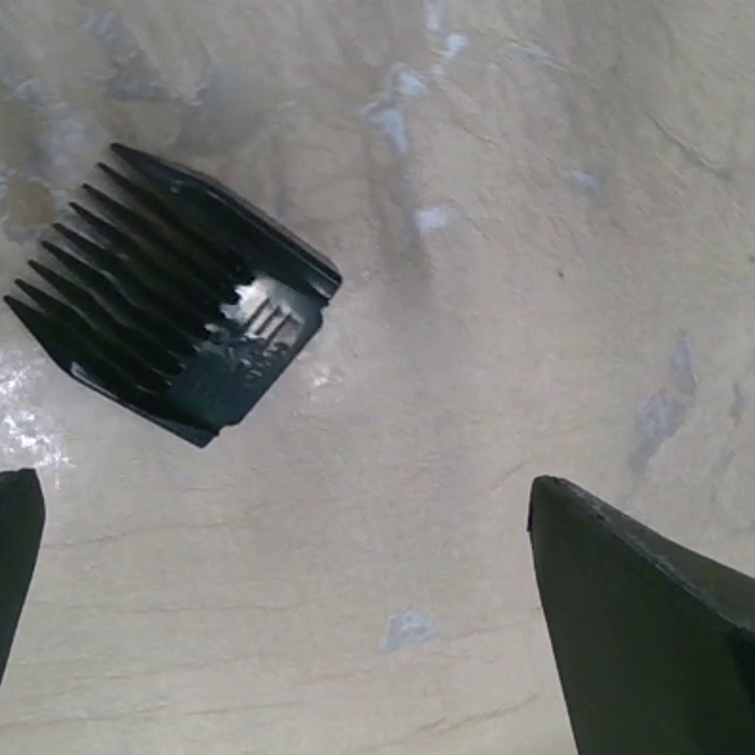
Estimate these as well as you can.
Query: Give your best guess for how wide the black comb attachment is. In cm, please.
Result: My estimate is 5.2 cm.
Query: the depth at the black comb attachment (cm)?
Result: 16.2 cm from the camera.
